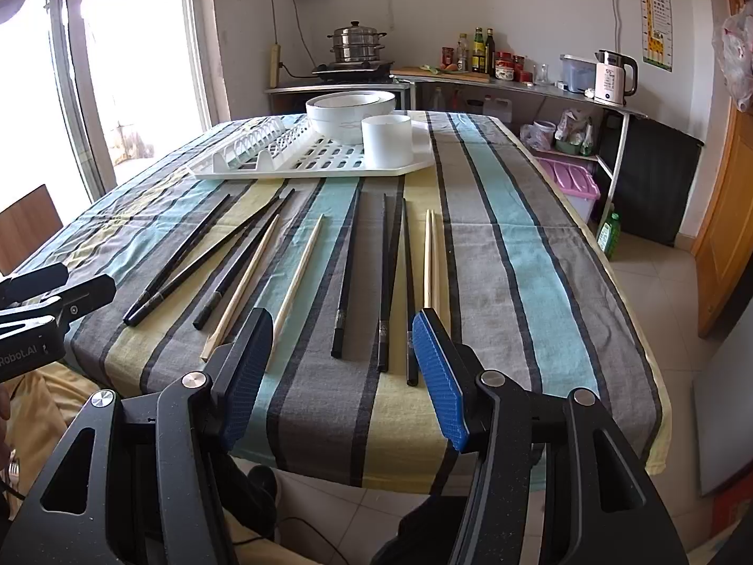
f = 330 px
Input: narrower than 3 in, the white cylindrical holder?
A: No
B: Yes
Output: B: Yes
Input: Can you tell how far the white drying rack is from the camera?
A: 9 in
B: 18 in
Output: B: 18 in
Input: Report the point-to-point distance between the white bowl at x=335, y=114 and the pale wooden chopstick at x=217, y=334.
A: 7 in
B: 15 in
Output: B: 15 in
